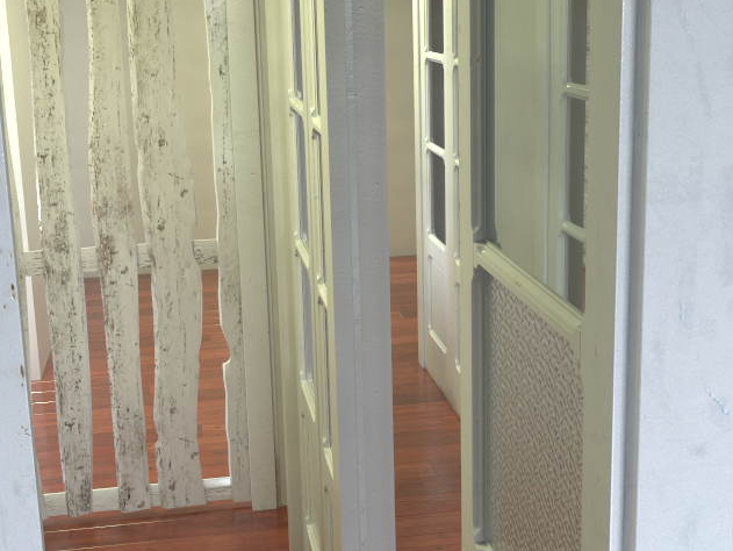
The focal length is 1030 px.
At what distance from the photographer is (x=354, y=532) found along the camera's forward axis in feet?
7.45

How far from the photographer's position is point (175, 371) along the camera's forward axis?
3848 millimetres

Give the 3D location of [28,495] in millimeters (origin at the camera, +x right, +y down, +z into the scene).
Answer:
(-283, 184, 861)

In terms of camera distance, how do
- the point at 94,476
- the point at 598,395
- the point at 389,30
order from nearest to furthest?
the point at 598,395 → the point at 94,476 → the point at 389,30

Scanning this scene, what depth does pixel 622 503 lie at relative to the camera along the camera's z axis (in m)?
0.98

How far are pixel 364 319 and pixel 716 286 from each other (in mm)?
1270

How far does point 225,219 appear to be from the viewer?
12.2ft

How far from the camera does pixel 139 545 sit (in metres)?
3.76

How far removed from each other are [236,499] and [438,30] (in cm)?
243

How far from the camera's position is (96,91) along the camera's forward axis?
3522 mm

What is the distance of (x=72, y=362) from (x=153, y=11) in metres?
1.31

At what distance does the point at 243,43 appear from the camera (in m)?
3.52

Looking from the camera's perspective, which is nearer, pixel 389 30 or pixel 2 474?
pixel 2 474

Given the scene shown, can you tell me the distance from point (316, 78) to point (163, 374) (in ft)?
5.54

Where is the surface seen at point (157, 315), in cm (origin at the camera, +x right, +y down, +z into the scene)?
(-77, 15, 378)

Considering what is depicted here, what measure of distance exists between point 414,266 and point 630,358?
6.38 m

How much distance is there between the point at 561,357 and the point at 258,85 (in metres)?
2.65

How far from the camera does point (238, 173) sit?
3.64m

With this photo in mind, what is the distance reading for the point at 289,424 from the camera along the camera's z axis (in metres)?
3.48

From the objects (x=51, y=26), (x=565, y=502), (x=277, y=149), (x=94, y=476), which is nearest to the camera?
(x=565, y=502)

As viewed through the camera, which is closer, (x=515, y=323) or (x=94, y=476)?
(x=515, y=323)

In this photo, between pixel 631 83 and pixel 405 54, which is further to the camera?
pixel 405 54

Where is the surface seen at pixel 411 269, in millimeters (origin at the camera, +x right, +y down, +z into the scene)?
(315, -48, 7266)
